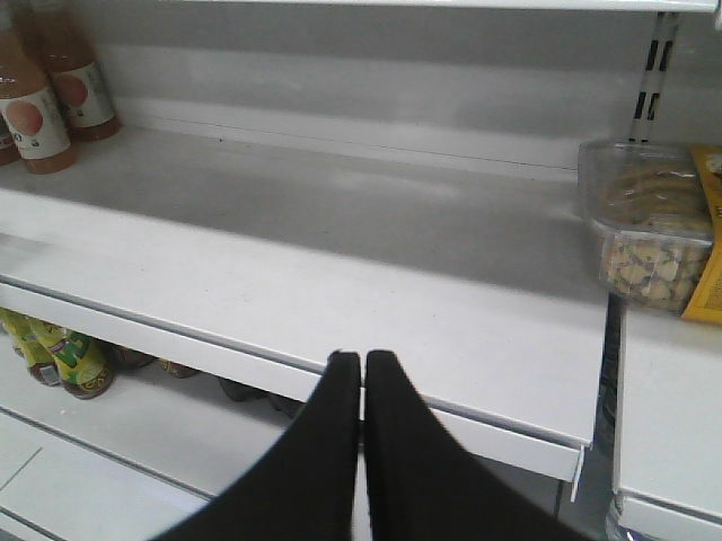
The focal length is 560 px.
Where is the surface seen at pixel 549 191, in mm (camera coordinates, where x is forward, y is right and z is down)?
(622, 207, -68)

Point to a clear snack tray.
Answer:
(650, 232)

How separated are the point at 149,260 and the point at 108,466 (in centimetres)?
34.1

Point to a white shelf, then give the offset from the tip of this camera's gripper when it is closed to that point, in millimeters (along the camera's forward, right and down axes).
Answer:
(339, 260), offset (426, -24, -21)

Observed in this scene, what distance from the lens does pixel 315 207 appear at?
63.4cm

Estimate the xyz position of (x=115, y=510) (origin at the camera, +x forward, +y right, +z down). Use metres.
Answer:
(0.754, -0.333, 0.347)

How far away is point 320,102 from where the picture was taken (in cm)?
71.3

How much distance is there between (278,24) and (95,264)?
0.35m

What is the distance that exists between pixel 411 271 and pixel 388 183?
0.17 meters

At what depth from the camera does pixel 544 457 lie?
0.37 m

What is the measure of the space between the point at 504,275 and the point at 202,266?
11.56 inches

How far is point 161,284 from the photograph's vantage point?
1.767ft

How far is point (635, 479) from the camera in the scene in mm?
339

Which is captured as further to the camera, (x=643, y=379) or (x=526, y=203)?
(x=526, y=203)

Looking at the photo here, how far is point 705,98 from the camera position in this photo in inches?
20.86

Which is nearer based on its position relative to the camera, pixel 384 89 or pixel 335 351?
pixel 335 351

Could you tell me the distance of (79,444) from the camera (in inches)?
30.16

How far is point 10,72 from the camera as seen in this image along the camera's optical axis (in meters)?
0.69

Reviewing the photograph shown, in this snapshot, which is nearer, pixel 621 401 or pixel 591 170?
pixel 621 401
